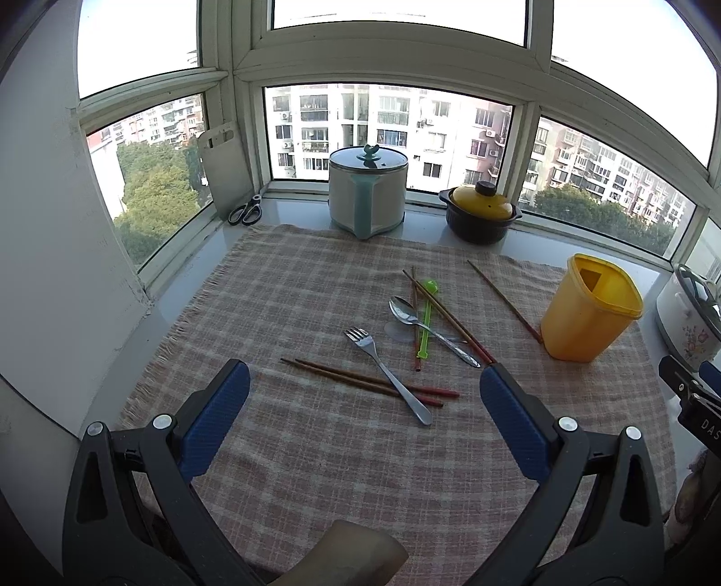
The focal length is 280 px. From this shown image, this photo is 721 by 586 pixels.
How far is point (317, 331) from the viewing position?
0.40 m

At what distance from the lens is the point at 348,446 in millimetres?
276

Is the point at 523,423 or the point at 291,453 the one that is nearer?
the point at 523,423

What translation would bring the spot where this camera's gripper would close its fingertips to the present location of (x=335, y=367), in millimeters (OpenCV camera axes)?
(-34, 74, 222)

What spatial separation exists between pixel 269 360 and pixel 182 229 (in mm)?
421

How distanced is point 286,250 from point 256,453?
0.38 metres

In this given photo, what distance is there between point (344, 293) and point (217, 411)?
14.76 inches

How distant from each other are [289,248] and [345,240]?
11.6 centimetres

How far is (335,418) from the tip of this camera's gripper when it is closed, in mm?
214

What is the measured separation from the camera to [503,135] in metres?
0.55

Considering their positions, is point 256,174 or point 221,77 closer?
point 221,77

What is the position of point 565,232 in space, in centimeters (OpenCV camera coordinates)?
(58.5, -14.9, 63.2)

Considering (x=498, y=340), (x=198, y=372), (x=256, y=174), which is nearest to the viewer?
(x=198, y=372)

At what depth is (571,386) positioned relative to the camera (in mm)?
316

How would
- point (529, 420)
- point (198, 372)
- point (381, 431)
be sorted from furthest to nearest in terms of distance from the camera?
point (198, 372), point (381, 431), point (529, 420)

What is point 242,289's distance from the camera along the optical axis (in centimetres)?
45.4

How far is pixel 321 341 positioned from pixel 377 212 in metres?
0.28

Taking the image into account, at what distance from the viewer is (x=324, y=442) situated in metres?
0.28

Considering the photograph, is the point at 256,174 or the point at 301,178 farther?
the point at 301,178

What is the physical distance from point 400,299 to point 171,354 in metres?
0.37

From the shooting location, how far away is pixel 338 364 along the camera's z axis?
35.8 cm

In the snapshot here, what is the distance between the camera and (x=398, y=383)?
0.33 meters

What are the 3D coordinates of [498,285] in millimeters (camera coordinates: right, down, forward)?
(256, 1, 478)

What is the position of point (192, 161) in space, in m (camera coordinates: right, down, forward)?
(-0.406, -0.296, 0.530)

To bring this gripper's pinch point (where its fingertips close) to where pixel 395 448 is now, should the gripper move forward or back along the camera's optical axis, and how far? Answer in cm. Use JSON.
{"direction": "forward", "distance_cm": 14.5}

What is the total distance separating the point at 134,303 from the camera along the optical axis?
378 mm

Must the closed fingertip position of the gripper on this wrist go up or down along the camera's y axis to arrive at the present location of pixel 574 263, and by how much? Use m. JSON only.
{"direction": "up", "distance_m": 0.064}
